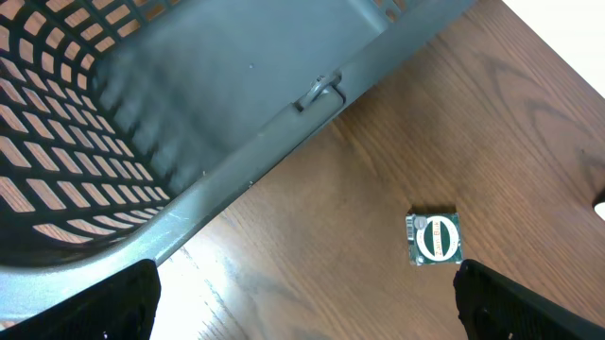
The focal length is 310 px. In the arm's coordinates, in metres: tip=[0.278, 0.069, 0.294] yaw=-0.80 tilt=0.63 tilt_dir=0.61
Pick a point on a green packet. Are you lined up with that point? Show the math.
Green packet: at (433, 229)
Where the gripper would land if lowered straight down: (275, 236)
Gap right in the image ≈ 0.196 m
Gap up in the image ≈ 0.011 m
Image right, in the arm's axes = (cos(yaw), sin(yaw)) = (cos(-0.80), sin(-0.80)) = (0.697, -0.717)
Image up, in the arm's axes = (-sin(yaw), cos(yaw)) = (0.717, 0.697)
Move = gap right × image right + gap up × image up = 0.196 × (0.697, -0.717) + 0.011 × (0.717, 0.697) = (0.144, -0.133) m
Target = tip + move = (0.278, 0.069) + (0.144, -0.133) = (0.422, -0.064) m
Length of the move = √(0.144² + (-0.133)²) = 0.196 m
Lined up (within 0.02 m)? 0.196 ≥ 0.02, so no
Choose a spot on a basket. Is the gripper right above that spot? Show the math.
Basket: at (166, 93)
Where the gripper would land if lowered straight down: (275, 236)
Gap right in the image ≈ -0.146 m
Gap up in the image ≈ 0.181 m
Image right, in the arm's axes = (cos(yaw), sin(yaw)) = (cos(-0.80), sin(-0.80)) = (0.697, -0.717)
Image up, in the arm's axes = (-sin(yaw), cos(yaw)) = (0.717, 0.697)
Move = gap right × image right + gap up × image up = -0.146 × (0.697, -0.717) + 0.181 × (0.717, 0.697) = (0.028, 0.231) m
Target = tip + move = (0.278, 0.069) + (0.028, 0.231) = (0.306, 0.300) m
Length of the move = √(0.028² + 0.231²) = 0.233 m
Lined up (within 0.02 m)? 0.233 ≥ 0.02, so no
